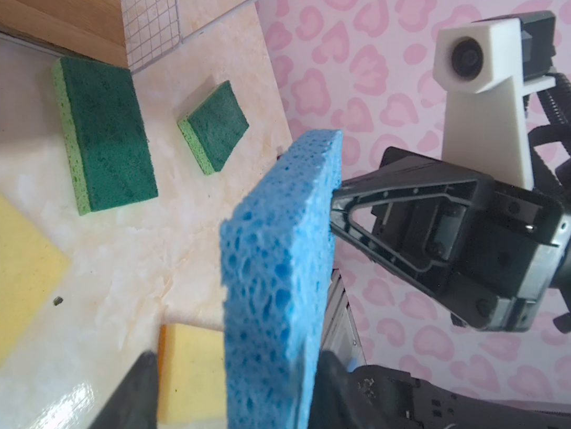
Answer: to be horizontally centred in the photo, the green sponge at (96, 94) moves right.
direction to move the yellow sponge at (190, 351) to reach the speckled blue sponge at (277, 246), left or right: right
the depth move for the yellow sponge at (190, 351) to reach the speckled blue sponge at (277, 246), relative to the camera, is closer
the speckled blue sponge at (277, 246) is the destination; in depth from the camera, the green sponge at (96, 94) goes closer
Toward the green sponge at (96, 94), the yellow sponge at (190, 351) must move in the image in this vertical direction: up.
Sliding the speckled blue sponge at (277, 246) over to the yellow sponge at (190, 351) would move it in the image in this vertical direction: down.
